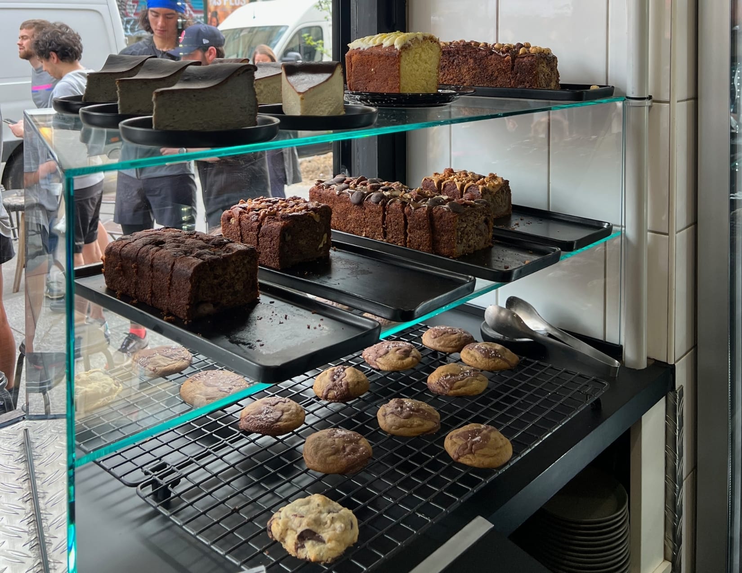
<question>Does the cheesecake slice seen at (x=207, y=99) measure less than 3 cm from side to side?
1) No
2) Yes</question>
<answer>1</answer>
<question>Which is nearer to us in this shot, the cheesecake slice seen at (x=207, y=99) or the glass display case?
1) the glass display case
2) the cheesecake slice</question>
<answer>2</answer>
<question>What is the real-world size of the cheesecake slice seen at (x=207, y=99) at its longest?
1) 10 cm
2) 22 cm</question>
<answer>1</answer>
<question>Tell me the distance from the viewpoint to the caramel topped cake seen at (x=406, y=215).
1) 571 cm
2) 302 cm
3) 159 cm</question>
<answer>3</answer>
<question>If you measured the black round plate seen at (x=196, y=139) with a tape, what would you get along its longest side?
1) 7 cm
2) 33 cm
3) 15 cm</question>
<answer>3</answer>
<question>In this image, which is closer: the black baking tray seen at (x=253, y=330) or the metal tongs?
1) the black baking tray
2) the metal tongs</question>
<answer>1</answer>
